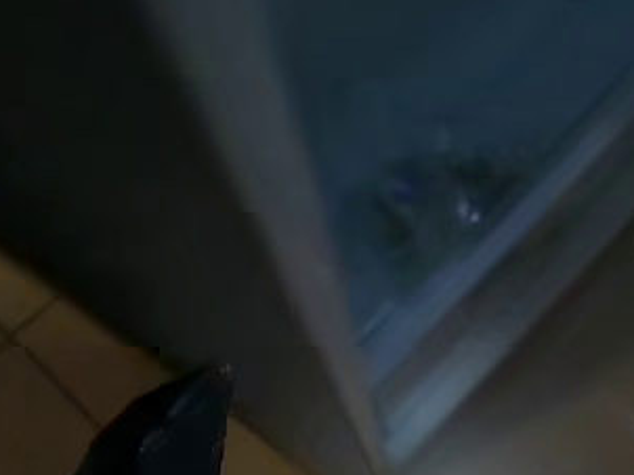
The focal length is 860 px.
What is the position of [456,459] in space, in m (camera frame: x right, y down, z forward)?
(0.106, 0.169, 0.637)

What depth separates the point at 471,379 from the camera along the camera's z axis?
2.021 ft

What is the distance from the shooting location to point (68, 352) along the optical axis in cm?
72.4

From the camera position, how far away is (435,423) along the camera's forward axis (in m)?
0.622

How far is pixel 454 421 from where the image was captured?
0.646 meters

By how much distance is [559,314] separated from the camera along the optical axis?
66.4cm

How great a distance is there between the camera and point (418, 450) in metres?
0.640

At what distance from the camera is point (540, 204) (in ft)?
1.230

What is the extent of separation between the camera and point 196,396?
10.2 centimetres

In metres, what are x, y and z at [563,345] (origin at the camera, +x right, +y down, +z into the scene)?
(0.195, 0.085, 0.657)

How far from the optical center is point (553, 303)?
2.169 feet

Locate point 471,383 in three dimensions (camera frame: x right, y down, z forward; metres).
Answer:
(0.114, 0.108, 0.622)
